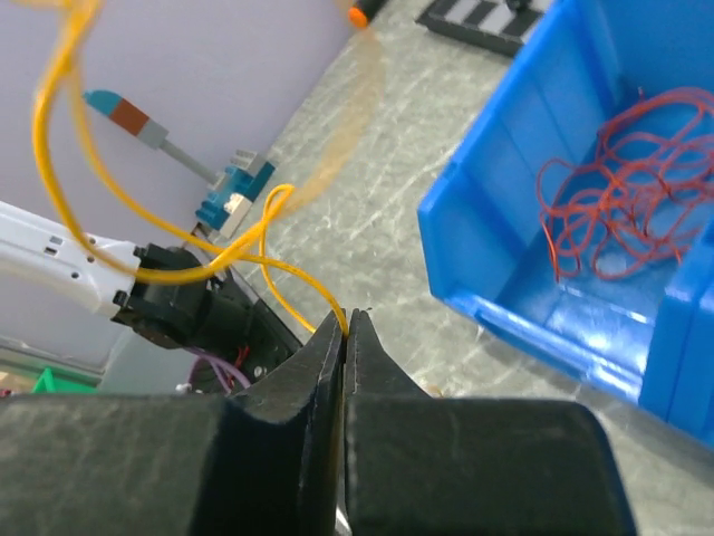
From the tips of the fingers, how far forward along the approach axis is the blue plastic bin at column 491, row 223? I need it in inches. ~5.3 inches
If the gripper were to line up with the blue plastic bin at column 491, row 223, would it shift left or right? right
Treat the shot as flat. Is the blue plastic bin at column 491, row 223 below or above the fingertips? above
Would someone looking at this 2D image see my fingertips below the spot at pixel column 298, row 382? no
